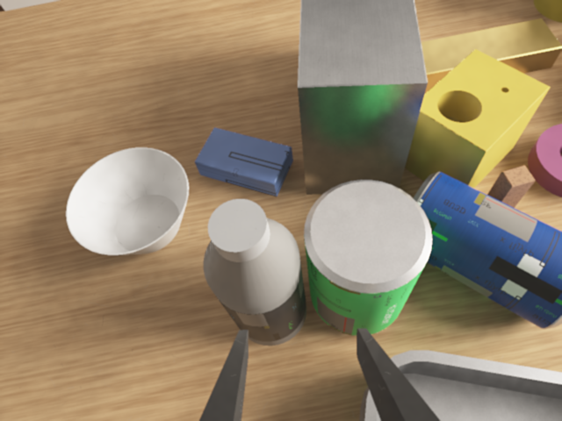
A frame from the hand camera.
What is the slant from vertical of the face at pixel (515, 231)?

About 90°

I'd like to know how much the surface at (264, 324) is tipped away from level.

About 90°

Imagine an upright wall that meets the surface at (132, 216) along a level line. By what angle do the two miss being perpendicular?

About 0°

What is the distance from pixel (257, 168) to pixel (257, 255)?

About 17.6 centimeters

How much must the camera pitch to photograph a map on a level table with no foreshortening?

About 30°

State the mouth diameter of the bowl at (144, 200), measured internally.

About 10.0 centimeters

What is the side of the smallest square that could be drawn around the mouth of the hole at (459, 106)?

About 3.3 centimeters

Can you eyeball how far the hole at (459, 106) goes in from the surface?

About 3.1 centimeters

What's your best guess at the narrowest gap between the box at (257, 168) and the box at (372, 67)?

About 1.3 centimeters

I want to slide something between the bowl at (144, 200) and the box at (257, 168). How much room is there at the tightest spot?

About 2.5 centimeters

